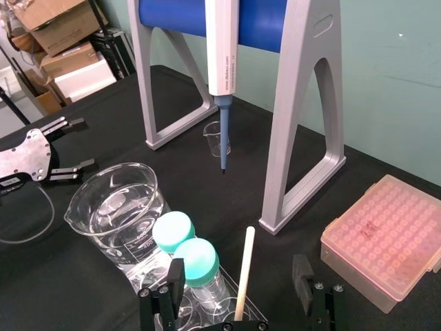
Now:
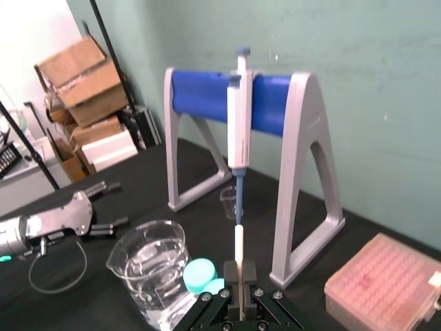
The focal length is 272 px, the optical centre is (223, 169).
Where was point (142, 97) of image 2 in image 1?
[118, 18]
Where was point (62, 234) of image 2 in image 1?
[17, 179]
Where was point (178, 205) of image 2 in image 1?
[157, 142]
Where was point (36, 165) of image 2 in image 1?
[1, 99]
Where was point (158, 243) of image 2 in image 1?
[127, 190]
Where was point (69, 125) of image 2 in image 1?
[38, 53]
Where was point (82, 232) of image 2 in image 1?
[40, 178]
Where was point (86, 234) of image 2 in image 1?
[45, 179]
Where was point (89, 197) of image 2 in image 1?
[47, 136]
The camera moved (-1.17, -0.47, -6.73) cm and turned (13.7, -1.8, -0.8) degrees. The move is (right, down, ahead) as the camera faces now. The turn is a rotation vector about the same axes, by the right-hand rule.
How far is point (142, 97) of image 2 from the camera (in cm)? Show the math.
In image 1: (118, 18)
Lens distortion: small
With the camera's turn undone = (118, 18) rotated by (-13.7, 1.8, 0.8) degrees = (138, 94)
Disparity in x = 138 - 142 = -4 px, too small to triangulate
Depth by eye: about 181.5 cm
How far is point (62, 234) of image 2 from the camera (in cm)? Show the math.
In image 1: (17, 179)
Lens distortion: small
With the camera's turn undone = (17, 179) rotated by (-13.7, 1.8, 0.8) degrees = (22, 242)
Disparity in x = 22 - 62 = -40 px
Pixels from centre = 22 - 223 = -201 px
Depth = (focal length * move right - pixels from centre * move ahead) / disparity = (272 * (-1.17) - (-201) * (-6.73)) / (-40) = (-318.24 - 1352.73) / (-40) = -1670.97 / (-40) = 41.8 cm
